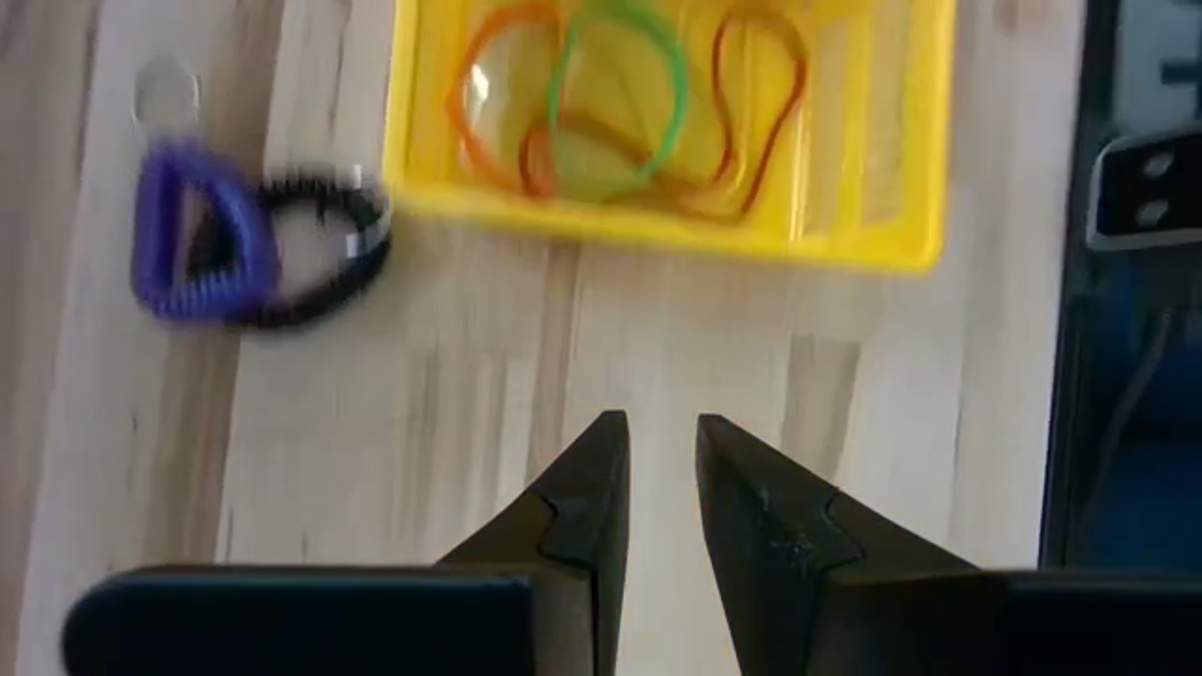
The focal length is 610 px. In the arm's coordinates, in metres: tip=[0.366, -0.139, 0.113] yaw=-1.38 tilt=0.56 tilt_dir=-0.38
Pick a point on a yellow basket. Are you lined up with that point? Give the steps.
Yellow basket: at (849, 205)
Spot straight below the gripper: (542, 434)
Offset right in the image ~ 0.095 m
Offset up in the image ~ 0.075 m
Image right, in the arm's axes = (cos(yaw), sin(yaw)) = (cos(-1.38), sin(-1.38)) = (0.190, -0.982)
Image up, in the arm's axes = (-sin(yaw), cos(yaw)) = (0.982, 0.190)
Move = offset right * image right + offset up * image up = 0.095 * (0.190, -0.982) + 0.075 * (0.982, 0.190) = (0.092, -0.079) m
New position = tip + move = (0.366, -0.139) + (0.092, -0.079) = (0.458, -0.218) m
Distance to move = sqrt(0.092**2 + (-0.079)**2) = 0.121 m
Lined up (within 0.02 m)? 0.121 >= 0.02, so no
